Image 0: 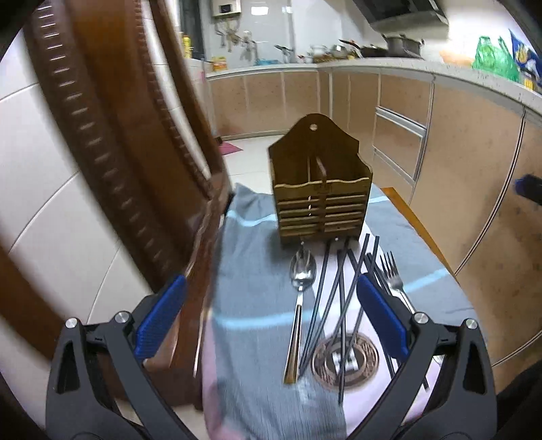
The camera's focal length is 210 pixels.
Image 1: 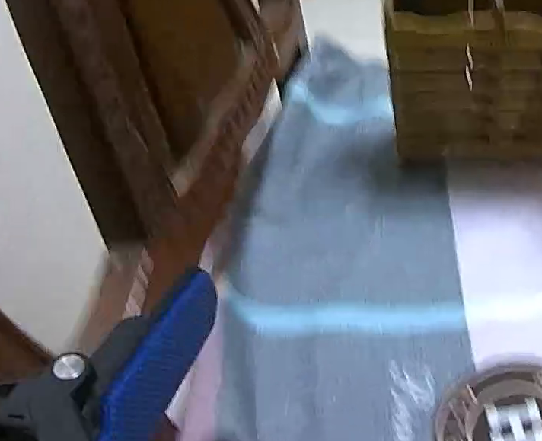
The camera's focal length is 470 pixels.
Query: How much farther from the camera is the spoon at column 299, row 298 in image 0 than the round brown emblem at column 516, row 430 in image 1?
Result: 7.7 cm
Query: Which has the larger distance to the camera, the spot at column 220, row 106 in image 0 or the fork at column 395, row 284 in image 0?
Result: the spot at column 220, row 106 in image 0
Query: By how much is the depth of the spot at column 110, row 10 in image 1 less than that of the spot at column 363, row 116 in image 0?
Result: 90.6 cm
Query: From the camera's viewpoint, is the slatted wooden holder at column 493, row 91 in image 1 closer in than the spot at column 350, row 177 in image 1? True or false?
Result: true
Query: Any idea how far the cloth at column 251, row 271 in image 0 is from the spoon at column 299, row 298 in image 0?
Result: 8.9 cm
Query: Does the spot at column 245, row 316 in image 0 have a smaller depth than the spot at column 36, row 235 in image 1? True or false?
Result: true
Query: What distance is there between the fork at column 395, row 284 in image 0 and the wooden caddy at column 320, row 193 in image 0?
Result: 17.6 cm
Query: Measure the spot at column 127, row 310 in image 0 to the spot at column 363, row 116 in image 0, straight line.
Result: 152.0 cm
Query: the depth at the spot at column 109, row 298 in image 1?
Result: 19.1 cm
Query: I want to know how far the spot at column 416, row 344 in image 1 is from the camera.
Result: 24.4 cm
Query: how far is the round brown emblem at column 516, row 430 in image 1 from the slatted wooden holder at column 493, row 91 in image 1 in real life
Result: 20.7 cm
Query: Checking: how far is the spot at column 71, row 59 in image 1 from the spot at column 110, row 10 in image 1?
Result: 3.3 cm
